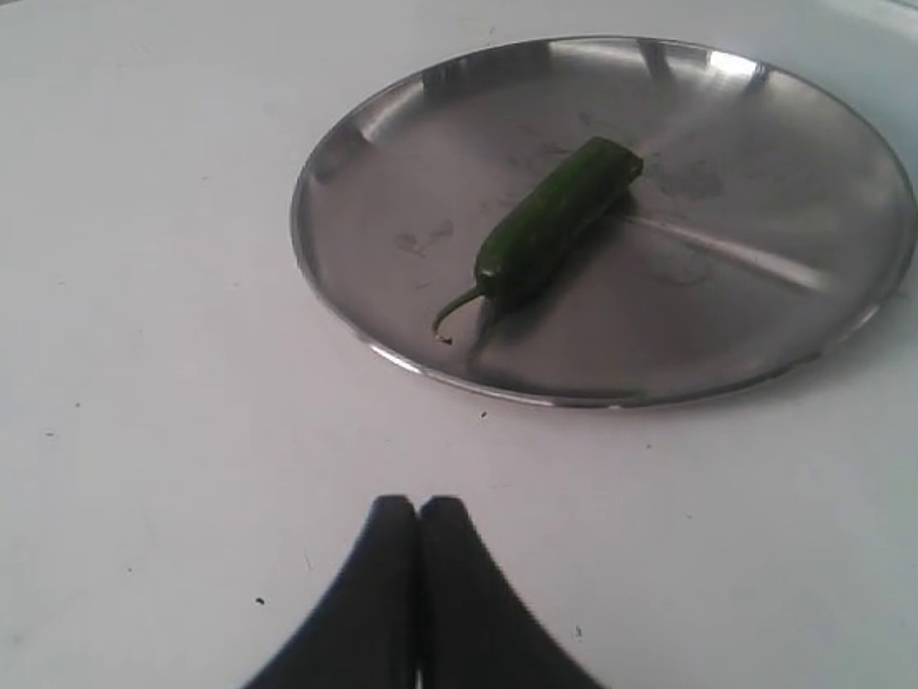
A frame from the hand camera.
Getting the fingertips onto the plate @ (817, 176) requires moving 18 centimeters right, 1 centimeter up and 27 centimeters forward.
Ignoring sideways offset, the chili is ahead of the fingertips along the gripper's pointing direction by 23 centimeters.
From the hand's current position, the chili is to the right.
